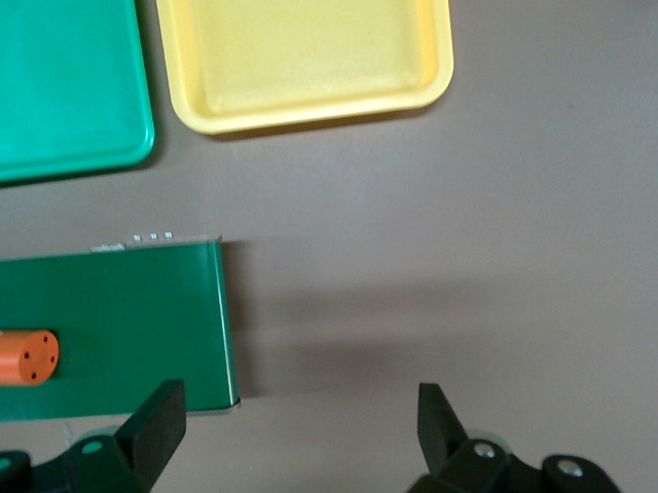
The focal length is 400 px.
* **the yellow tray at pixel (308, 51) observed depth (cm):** 39
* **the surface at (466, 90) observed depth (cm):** 39
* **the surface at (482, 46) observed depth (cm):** 38
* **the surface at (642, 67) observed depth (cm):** 38
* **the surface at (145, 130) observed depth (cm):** 38
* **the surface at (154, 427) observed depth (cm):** 12
